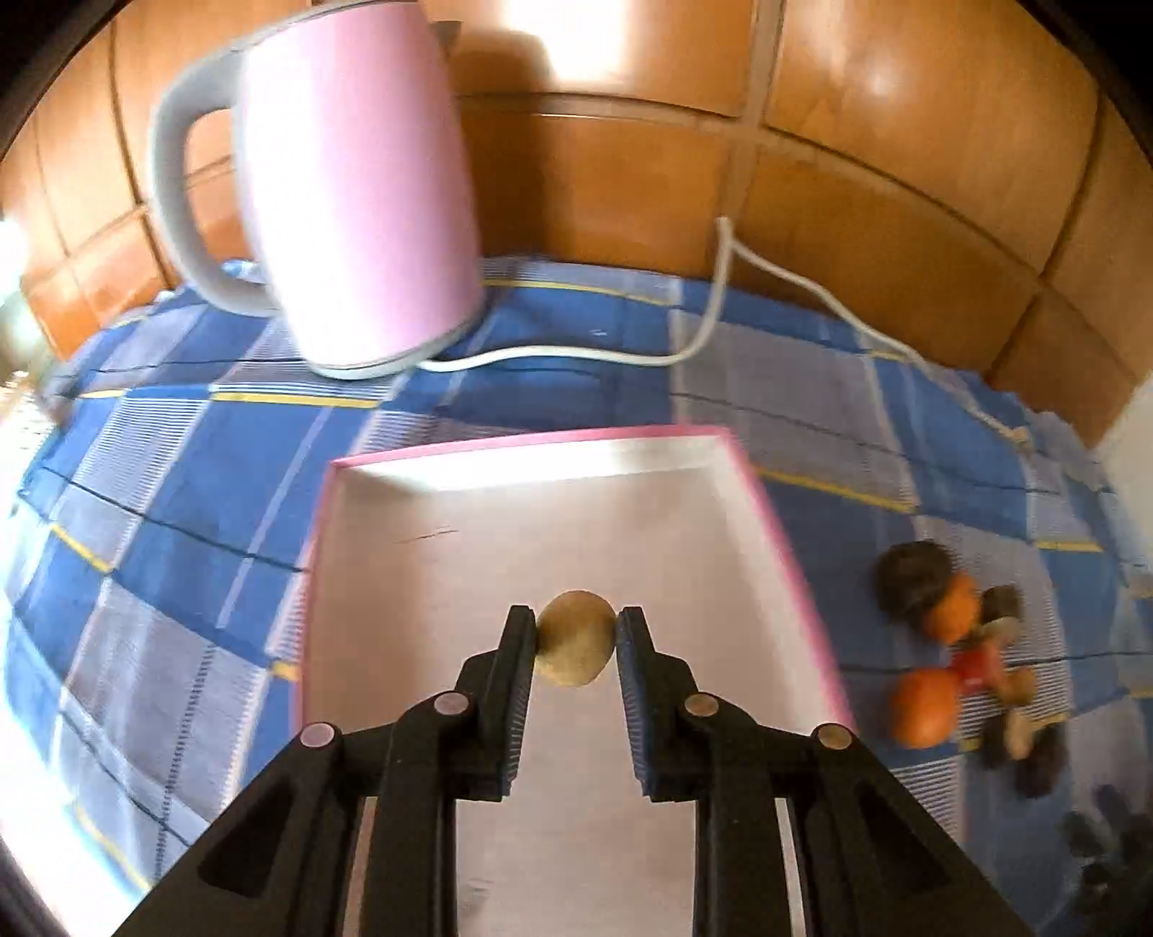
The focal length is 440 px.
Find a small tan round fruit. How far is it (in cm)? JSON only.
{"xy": [575, 638], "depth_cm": 11.0}
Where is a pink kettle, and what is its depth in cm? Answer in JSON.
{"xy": [354, 181], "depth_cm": 15.9}
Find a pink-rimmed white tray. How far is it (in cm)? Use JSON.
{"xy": [780, 550], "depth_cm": 16.6}
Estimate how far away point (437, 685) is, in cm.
15.3
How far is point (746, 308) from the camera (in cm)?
32.3
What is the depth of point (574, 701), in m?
0.153
